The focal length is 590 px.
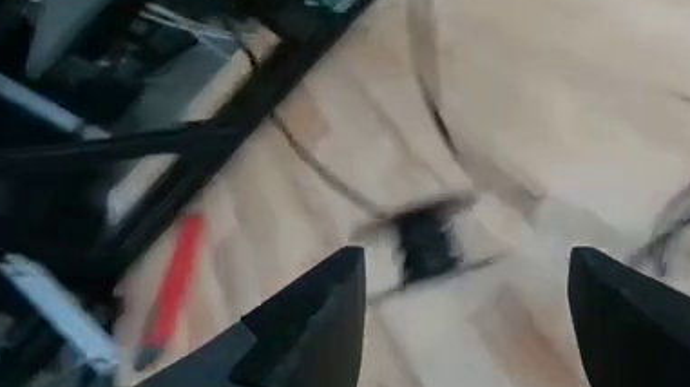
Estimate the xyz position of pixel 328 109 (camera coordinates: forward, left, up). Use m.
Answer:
(0.558, 0.014, 0.080)

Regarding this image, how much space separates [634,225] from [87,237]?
617 millimetres

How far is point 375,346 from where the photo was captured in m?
0.380

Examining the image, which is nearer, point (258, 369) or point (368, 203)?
point (258, 369)

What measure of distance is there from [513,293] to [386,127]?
0.662 feet

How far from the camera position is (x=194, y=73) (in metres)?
3.177

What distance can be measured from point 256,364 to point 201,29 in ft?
10.065

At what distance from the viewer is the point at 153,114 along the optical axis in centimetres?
329.9

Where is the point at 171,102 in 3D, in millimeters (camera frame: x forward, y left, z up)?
(3200, 906, 487)

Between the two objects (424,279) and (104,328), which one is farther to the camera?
(104,328)

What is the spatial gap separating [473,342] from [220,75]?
558mm

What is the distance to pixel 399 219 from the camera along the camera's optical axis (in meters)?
0.420

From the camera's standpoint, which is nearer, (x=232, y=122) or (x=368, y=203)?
(x=368, y=203)

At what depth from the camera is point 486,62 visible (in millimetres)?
433

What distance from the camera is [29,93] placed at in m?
3.012

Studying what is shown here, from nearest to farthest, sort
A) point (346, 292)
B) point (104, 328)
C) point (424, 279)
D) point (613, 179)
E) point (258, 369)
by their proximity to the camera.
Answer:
point (258, 369) < point (346, 292) < point (613, 179) < point (424, 279) < point (104, 328)

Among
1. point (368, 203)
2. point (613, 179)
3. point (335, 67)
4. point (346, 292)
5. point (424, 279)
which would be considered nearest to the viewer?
point (346, 292)

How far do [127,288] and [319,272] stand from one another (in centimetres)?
62.5

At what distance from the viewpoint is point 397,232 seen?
0.416m

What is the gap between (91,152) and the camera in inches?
23.62

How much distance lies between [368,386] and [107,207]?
551 mm

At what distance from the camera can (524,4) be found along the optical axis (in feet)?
1.423

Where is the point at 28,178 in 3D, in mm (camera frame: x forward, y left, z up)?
(598, 301, 16)
